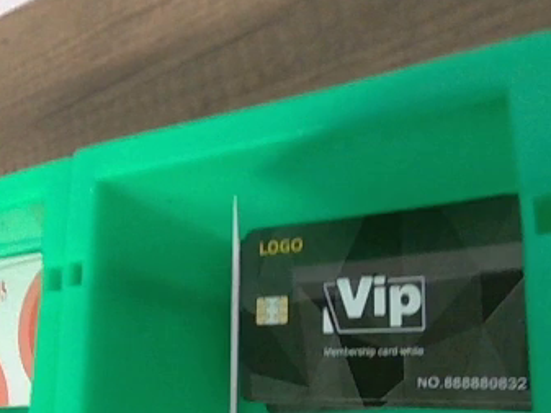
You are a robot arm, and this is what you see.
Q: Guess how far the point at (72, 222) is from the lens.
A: ~0.167 m.
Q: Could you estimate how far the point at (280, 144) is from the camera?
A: ~0.148 m.
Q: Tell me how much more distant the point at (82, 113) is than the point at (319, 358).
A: ~0.110 m.
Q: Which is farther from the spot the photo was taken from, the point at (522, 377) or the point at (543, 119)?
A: The point at (522, 377).
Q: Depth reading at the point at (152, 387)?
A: ~0.173 m.
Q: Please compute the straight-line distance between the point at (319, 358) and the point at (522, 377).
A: ~0.055 m.
